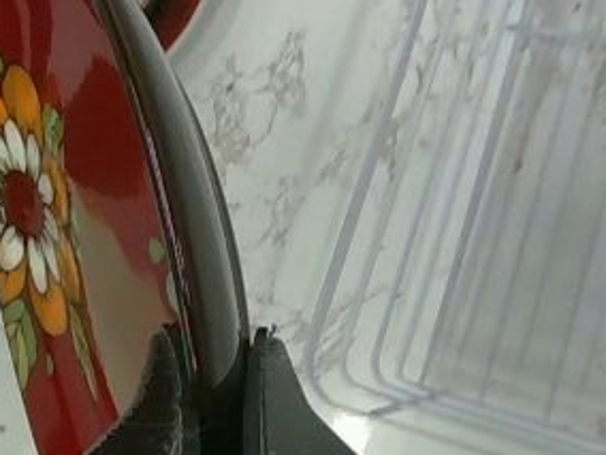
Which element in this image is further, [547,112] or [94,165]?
[547,112]

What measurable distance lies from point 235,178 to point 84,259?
0.316 metres

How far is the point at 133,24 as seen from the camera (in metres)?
0.128

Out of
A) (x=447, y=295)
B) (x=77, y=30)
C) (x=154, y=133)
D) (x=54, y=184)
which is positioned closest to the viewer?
(x=154, y=133)

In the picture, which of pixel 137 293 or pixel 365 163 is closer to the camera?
pixel 137 293

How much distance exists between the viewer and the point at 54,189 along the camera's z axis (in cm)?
19.7

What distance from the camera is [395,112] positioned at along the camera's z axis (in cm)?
48.2

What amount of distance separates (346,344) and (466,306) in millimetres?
67

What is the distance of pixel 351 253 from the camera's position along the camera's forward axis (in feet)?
1.536

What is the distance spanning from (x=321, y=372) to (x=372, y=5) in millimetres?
220

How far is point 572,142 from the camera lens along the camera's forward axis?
44.3 centimetres

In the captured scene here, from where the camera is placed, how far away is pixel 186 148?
4.80 inches

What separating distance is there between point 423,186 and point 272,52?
0.134 meters

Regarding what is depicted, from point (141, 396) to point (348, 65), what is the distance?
41.1cm

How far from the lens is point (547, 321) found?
423 mm

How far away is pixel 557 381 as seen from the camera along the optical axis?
1.359 feet

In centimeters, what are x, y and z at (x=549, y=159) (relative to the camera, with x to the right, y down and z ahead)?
(12.7, -3.5, 44.5)

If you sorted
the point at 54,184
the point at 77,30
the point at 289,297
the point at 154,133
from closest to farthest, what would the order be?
the point at 154,133
the point at 77,30
the point at 54,184
the point at 289,297

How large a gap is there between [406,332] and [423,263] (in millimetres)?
38

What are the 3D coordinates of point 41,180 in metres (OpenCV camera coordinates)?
(-0.065, -0.012, 0.204)

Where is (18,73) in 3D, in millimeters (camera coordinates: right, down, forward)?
(-68, -36, 194)

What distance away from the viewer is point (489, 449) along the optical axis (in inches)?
16.35

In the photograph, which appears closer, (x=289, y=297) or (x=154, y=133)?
(x=154, y=133)
